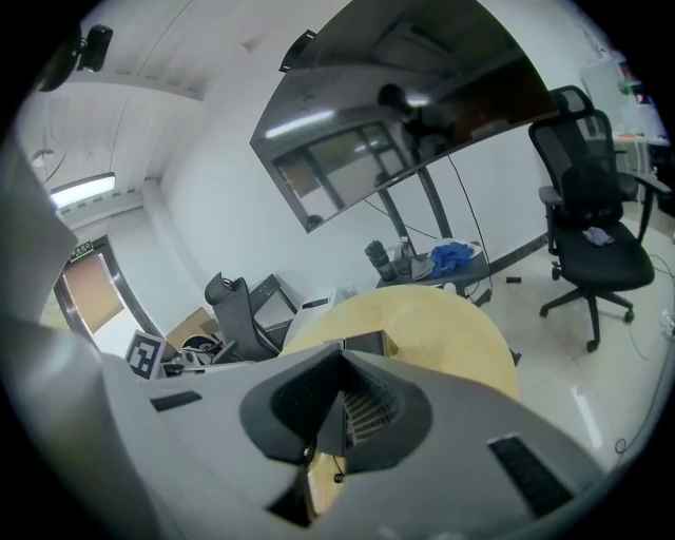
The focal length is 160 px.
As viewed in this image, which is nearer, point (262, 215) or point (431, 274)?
point (431, 274)

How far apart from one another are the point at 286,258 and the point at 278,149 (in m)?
0.833

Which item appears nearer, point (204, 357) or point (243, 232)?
point (204, 357)

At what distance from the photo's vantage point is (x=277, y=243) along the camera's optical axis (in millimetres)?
1242

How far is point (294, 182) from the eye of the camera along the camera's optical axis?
2.446 ft

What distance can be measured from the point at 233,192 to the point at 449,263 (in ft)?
5.099

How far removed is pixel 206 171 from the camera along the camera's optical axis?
106.8 cm

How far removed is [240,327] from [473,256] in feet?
4.158

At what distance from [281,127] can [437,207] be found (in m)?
0.796

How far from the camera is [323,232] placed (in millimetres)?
1134

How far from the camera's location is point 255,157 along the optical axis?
967mm

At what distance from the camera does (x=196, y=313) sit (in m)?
1.532

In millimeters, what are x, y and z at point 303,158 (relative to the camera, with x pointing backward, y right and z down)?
(-634, -166, -506)

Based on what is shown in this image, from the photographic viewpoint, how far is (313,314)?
1.072 meters

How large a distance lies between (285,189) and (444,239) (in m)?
0.839

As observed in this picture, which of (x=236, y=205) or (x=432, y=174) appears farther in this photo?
(x=236, y=205)

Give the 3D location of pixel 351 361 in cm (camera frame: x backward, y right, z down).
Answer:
(-8.8, 0.7, 5.6)

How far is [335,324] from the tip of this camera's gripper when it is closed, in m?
0.382

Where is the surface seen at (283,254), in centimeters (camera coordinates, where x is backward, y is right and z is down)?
(-128.0, -47.1, -11.7)

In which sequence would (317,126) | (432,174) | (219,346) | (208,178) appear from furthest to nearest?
1. (208,178)
2. (432,174)
3. (219,346)
4. (317,126)

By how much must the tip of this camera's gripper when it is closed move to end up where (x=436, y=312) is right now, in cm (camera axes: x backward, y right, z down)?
(-19.4, 21.2, 4.1)

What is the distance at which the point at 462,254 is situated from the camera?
0.490 metres

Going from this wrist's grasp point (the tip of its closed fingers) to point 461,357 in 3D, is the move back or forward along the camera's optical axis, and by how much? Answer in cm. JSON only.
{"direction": "forward", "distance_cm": 8.9}

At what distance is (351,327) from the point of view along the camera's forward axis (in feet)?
1.377

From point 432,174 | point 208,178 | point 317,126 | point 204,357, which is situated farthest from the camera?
point 208,178

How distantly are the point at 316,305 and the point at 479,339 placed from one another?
1.038 meters

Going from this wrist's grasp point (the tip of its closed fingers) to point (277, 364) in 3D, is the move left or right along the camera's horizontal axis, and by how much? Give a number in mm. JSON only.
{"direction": "left", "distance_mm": 26}
